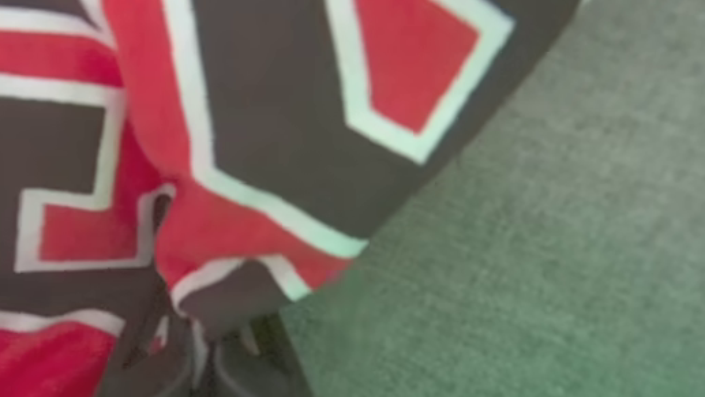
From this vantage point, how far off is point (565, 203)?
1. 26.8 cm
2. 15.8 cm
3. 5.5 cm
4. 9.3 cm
4. 9.3 cm
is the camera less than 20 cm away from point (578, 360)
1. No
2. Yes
2. Yes
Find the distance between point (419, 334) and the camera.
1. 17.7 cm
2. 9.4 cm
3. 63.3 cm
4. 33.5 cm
2. 9.4 cm
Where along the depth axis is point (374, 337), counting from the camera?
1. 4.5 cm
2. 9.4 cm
2. 9.4 cm
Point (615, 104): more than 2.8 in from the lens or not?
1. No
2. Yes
2. Yes
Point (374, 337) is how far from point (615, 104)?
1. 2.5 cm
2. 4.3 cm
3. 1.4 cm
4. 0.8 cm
2. 4.3 cm
